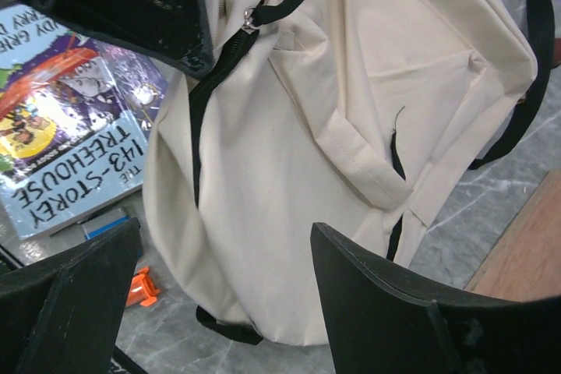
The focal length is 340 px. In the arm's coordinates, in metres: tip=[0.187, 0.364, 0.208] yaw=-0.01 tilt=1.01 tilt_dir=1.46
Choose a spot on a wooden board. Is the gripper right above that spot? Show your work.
Wooden board: at (518, 273)
Going straight down, the gripper lands at: (216, 228)
Offset right in the picture: about 0.375 m
Offset up in the picture: about -0.052 m
Picture right, in the arm's axes = (cos(yaw), sin(yaw)) = (cos(-0.01), sin(-0.01)) = (1.000, -0.010)
Picture up, in the arm's axes = (-sin(yaw), cos(yaw)) = (0.010, 1.000)
Move = offset right * picture right + offset up * picture up = 0.375 * (1.000, -0.010) + (-0.052) * (0.010, 1.000) = (0.374, -0.056) m
New position = tip + move = (0.187, 0.364) + (0.374, -0.056) = (0.561, 0.308) m
Length of the move = sqrt(0.374^2 + (-0.056)^2) = 0.378 m
Lined up (within 0.02 m)? 0.378 >= 0.02, so no
